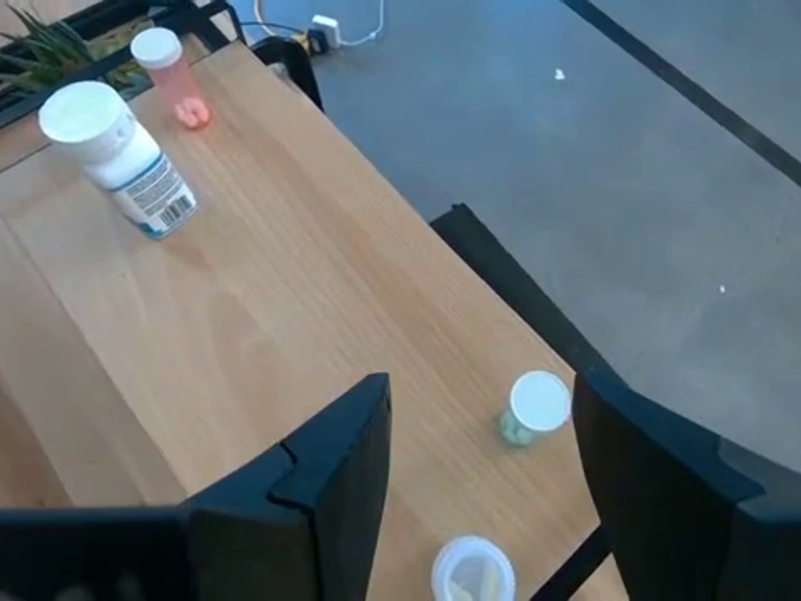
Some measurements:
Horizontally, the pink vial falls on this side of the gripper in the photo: left
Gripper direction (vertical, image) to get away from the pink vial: down.
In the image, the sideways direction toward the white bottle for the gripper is left.
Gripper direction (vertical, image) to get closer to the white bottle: up.
